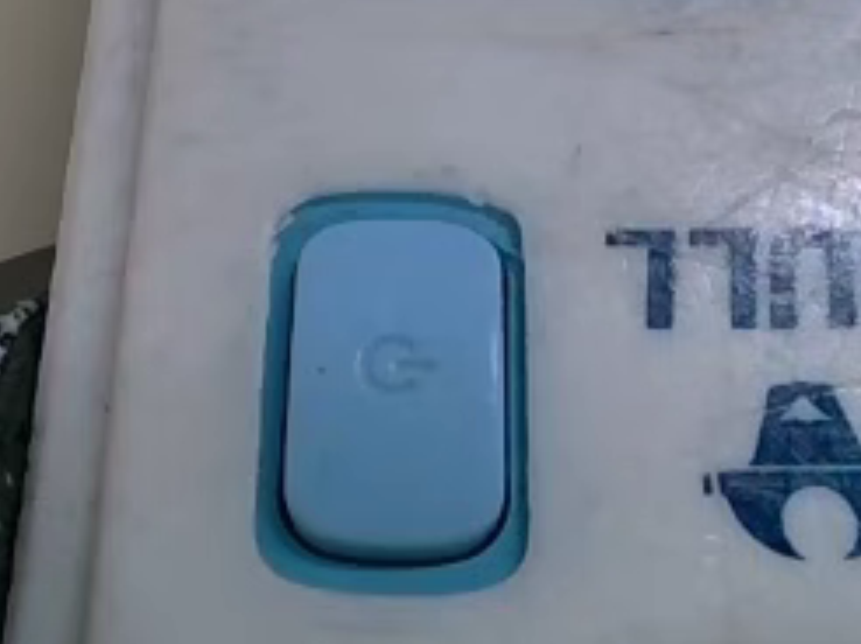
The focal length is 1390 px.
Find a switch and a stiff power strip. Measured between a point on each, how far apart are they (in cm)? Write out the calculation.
Switch: at (393, 442), depth ≈ 6.9 cm
Stiff power strip: at (589, 407), depth ≈ 7.1 cm
Difference in the image plane ≈ 1.0 cm
Depth difference = 7.1 - 6.9 = 0.2 cm
Straight-line distance = sqrt(difference in the image plane^2 + depth difference^2) = sqrt(1.0^2 + 0.2^2) = 1.0 cm
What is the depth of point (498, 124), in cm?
7.8
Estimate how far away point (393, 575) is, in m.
0.067
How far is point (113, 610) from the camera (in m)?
0.067
